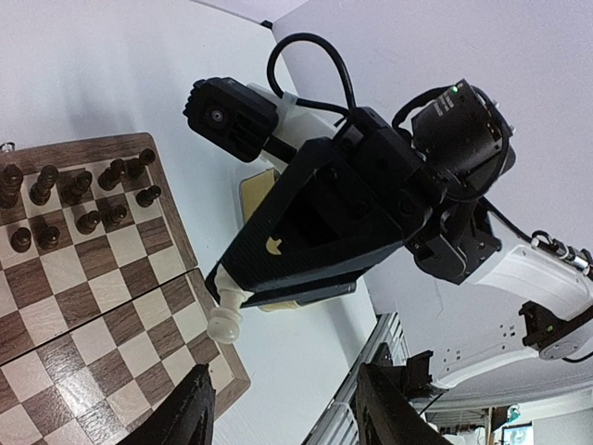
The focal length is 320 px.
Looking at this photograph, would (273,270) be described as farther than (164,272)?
No

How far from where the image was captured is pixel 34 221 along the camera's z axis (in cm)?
18.2

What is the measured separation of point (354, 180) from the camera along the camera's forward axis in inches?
5.62

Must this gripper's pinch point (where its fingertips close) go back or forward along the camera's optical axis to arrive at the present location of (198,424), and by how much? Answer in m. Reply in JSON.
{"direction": "back", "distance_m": 0.019}

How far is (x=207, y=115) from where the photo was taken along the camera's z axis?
0.569 ft

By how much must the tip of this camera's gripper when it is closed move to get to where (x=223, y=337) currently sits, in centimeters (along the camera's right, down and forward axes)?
(-2.1, -1.3, 0.4)

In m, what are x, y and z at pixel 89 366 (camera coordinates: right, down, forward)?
(-0.149, 0.112, 0.186)

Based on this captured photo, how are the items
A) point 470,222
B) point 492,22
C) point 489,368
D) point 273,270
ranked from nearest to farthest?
point 273,270
point 470,222
point 489,368
point 492,22

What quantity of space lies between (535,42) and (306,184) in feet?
1.996

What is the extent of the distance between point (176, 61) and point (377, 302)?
2.115ft

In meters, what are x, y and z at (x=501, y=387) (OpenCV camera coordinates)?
(0.534, 0.424, 0.586)

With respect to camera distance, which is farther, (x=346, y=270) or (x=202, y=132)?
(x=202, y=132)

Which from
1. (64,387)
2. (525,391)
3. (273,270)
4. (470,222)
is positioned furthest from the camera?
(525,391)

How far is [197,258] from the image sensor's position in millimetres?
332

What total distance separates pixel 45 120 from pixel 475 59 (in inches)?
26.18

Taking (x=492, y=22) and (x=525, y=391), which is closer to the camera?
(x=492, y=22)

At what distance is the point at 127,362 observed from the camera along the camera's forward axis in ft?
0.697

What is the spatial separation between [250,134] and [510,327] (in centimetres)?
43.0

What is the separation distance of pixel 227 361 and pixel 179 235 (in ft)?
0.443

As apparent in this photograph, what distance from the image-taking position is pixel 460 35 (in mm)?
476

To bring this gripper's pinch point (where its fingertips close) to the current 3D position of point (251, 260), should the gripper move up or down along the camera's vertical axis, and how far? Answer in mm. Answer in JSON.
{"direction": "up", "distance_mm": 38}

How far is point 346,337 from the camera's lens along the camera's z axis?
1.773 feet

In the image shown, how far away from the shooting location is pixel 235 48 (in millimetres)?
496

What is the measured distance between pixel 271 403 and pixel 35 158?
371mm

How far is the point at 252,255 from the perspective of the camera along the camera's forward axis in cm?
10.7

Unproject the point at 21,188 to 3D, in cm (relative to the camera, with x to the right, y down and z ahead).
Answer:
(-19.9, -2.1, 17.8)

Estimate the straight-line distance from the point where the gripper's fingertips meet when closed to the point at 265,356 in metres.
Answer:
0.306
